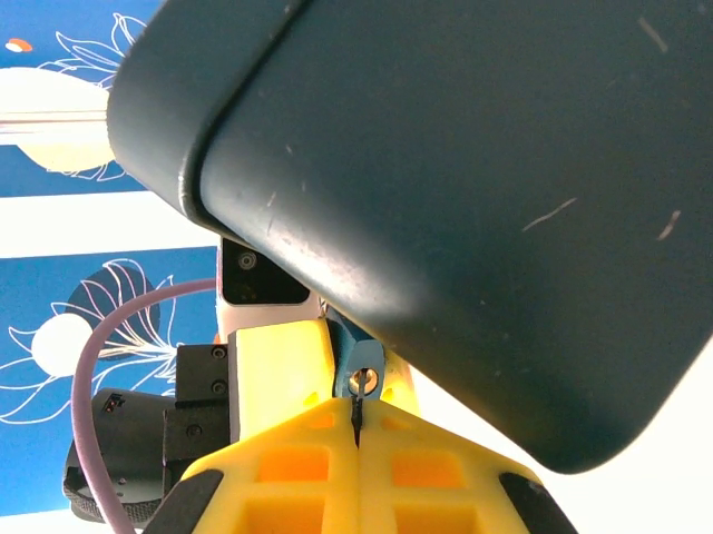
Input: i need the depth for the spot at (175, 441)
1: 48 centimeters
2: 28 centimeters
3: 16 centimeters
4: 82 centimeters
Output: 3: 16 centimeters
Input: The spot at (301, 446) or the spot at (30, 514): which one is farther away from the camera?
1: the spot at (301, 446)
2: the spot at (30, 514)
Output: 2: the spot at (30, 514)
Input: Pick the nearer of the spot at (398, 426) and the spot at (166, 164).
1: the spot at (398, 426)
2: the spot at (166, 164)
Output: 2: the spot at (166, 164)
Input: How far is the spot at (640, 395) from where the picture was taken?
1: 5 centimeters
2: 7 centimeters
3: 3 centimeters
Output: 1: 5 centimeters
